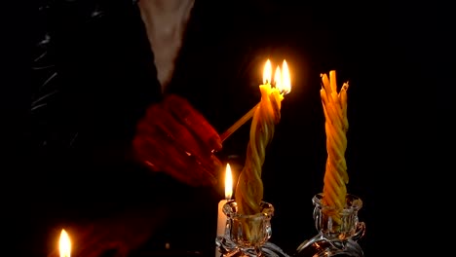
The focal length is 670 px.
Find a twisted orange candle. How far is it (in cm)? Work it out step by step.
Position in the image: (260, 139)
Edge pixels: (243, 213), (284, 61)
Size in the image = sqrt((284 - 243)^2 + (213 - 61)^2) = 157 px
Physical size: about 15.0 cm
Distance = focal length * physical size / size in the image = 670 * 15.0 / 157 = 64.0 cm
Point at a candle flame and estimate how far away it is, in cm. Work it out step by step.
Position in the image: (228, 182)
Edge pixels: (228, 164), (228, 199)
Size in the image = 199 - 164 = 35 px
Physical size: about 4.6 cm
Distance = focal length * physical size / size in the image = 670 * 4.6 / 35 = 88.1 cm
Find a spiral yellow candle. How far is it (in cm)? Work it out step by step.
Position in the image: (335, 142)
Edge pixels: (333, 70), (337, 222)
Size in the image = sqrt((337 - 333)^2 + (222 - 70)^2) = 152 px
Physical size: about 15.3 cm
Distance = focal length * physical size / size in the image = 670 * 15.3 / 152 = 67.4 cm
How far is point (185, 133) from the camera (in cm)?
125.9
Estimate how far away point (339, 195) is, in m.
0.693
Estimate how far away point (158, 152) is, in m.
1.284
